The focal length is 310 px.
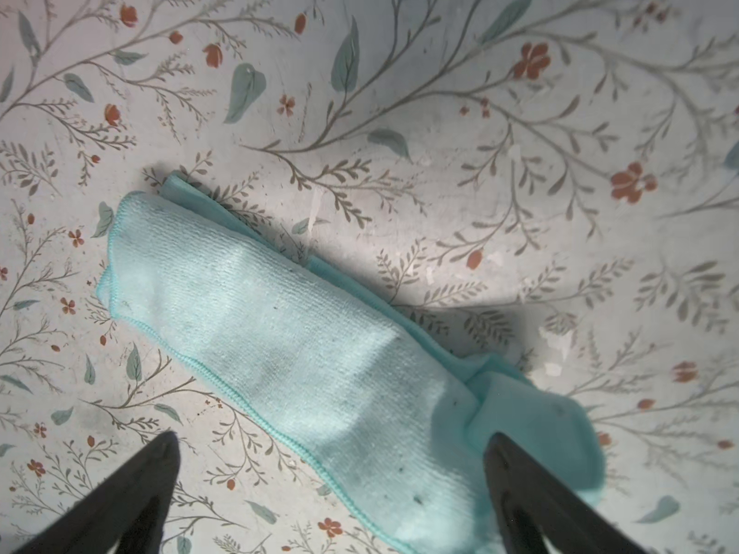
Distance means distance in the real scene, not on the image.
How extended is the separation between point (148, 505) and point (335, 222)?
14.6 cm

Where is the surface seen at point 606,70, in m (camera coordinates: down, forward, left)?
(-0.093, 0.161, -0.112)

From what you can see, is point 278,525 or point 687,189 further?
point 278,525

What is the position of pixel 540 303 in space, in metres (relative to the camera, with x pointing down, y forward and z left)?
(0.014, 0.192, -0.097)

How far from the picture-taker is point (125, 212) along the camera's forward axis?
0.547ft

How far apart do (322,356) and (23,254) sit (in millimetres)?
249

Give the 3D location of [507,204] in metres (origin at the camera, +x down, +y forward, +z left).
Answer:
(-0.037, 0.179, -0.074)

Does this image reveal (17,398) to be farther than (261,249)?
Yes

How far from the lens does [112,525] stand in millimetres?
61

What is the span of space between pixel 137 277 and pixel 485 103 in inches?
8.62

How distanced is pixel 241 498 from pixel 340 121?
0.280 meters

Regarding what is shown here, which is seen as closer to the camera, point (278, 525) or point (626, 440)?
point (626, 440)

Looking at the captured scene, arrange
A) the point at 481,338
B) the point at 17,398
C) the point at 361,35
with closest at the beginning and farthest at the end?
1. the point at 361,35
2. the point at 481,338
3. the point at 17,398

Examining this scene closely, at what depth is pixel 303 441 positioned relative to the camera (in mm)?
172

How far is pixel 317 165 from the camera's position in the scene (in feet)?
0.592

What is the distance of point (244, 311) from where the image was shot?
0.178m

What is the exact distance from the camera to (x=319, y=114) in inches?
6.82

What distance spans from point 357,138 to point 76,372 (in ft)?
0.932

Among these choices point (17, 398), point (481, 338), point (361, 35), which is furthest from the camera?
point (17, 398)

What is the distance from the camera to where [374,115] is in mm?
172

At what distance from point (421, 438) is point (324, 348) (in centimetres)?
6.3

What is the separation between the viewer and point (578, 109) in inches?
6.53

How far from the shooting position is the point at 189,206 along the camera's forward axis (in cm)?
18.5
